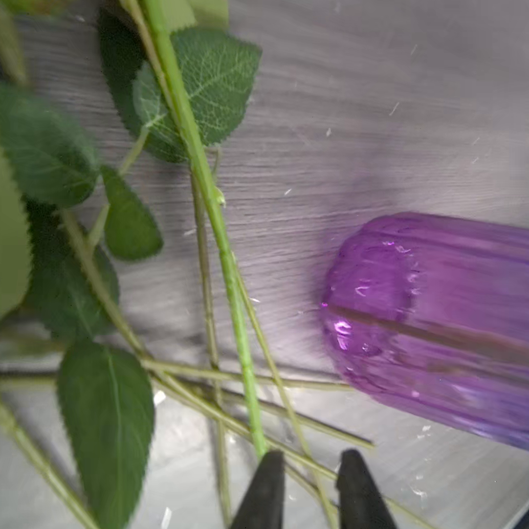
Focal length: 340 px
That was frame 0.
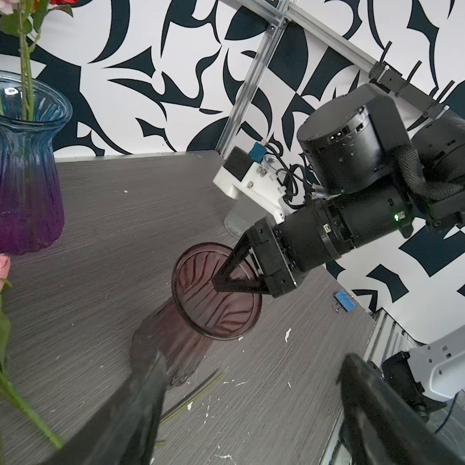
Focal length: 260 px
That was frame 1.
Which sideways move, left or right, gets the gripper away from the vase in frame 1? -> right
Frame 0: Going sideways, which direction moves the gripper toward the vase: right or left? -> right
